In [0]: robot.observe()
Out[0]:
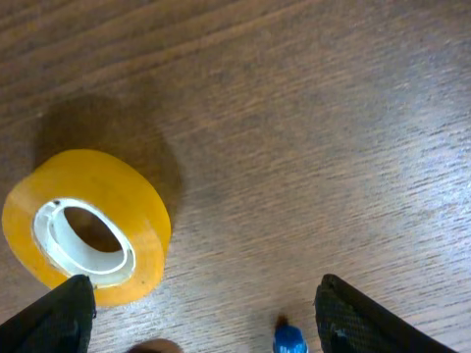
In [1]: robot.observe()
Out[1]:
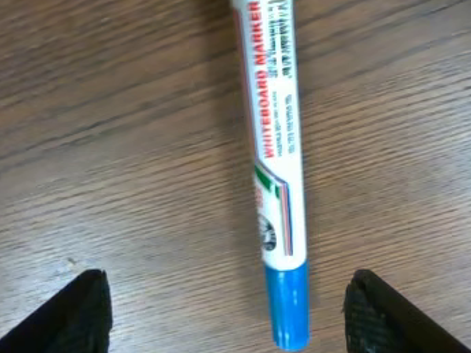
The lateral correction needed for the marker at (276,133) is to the right.
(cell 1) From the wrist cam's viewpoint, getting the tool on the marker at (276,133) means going up.
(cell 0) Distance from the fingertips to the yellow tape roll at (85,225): 2.3 inches.
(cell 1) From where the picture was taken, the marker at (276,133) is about 5.0 inches away.
